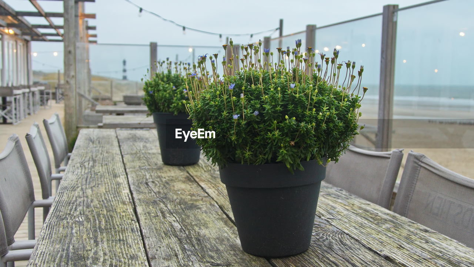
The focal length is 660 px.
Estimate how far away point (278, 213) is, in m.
2.160
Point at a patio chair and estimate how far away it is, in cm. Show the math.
Position in the image: (42, 163)
Edge pixels: (33, 123), (45, 218)
Apparent size = √((45 - 33)² + (218 - 123)²) = 96 px
Real size ≈ 51.7 cm
Distance = focal length × real size / apparent size = 660 × 51.7 / 96 = 355.4 cm
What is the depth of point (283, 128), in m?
2.085
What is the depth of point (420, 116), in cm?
495.8
